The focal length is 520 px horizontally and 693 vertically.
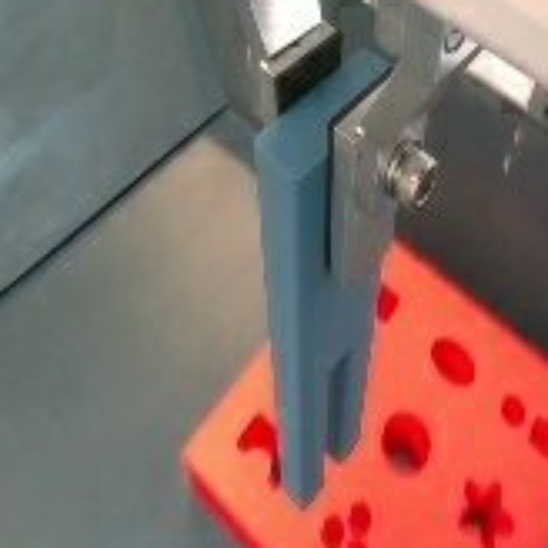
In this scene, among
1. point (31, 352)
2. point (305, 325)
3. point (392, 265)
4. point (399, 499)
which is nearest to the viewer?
point (305, 325)

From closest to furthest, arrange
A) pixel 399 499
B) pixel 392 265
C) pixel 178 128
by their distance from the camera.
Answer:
pixel 399 499, pixel 392 265, pixel 178 128

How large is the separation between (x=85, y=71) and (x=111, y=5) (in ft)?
0.195

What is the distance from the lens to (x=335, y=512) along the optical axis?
351 millimetres

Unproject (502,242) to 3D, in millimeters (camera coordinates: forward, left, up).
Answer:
(441, -198, 21)

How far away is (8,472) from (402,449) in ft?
1.053

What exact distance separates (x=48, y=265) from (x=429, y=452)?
38.4 centimetres

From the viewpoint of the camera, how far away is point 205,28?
60.4 centimetres

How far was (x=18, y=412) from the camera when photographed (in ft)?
1.484

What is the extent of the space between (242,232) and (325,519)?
25.6cm

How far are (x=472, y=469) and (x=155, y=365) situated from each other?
27.5 centimetres

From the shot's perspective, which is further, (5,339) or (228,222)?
(228,222)

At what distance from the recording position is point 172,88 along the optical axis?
0.592 metres

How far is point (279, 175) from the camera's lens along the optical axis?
0.124 meters

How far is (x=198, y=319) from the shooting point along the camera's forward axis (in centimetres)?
49.1

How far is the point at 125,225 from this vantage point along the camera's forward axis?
1.798 feet

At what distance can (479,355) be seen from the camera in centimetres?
40.6

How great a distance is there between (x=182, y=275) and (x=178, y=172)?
108 millimetres

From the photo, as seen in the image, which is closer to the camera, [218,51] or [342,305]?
[342,305]

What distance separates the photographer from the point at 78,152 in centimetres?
54.4

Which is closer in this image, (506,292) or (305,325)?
(305,325)

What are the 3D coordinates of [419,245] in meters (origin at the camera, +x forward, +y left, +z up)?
(0.502, -0.142, 0.020)

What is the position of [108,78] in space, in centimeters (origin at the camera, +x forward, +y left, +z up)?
(55.8, 16.9, 15.0)
